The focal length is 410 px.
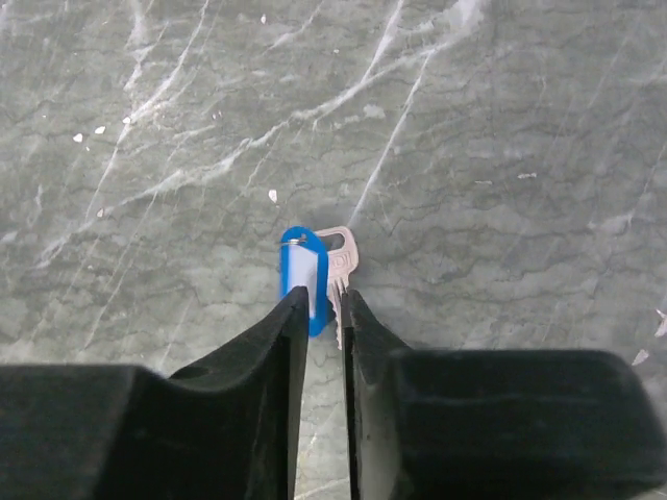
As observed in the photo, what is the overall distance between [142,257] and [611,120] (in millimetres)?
202

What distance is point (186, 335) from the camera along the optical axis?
17.7 centimetres

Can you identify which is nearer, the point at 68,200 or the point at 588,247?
the point at 588,247

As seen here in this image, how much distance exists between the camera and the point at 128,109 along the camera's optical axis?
0.587 ft

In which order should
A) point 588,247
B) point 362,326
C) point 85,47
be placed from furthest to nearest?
point 85,47 > point 588,247 > point 362,326

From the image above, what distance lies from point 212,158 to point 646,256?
0.180 metres

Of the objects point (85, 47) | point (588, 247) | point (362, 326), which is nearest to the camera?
point (362, 326)

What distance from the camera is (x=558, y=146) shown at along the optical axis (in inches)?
6.35

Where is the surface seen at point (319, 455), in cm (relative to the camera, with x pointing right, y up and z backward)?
(-0.9, -8.8, -17.2)

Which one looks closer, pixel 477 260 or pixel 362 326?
pixel 362 326

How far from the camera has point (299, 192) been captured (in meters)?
0.172

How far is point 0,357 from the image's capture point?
0.186m

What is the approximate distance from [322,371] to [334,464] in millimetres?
39

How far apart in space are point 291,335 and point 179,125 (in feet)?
0.379

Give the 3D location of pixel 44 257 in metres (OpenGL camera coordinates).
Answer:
(-0.134, -0.005, -0.183)

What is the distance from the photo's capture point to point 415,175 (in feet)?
0.547

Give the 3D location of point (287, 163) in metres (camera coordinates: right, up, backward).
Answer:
(-0.023, 0.035, -0.172)

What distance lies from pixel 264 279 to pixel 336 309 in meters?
0.033

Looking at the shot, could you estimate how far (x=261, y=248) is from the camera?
0.569 feet

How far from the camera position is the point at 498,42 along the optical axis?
6.42 inches

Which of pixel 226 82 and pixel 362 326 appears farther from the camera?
pixel 226 82

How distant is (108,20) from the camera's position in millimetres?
179

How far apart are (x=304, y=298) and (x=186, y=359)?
0.073m
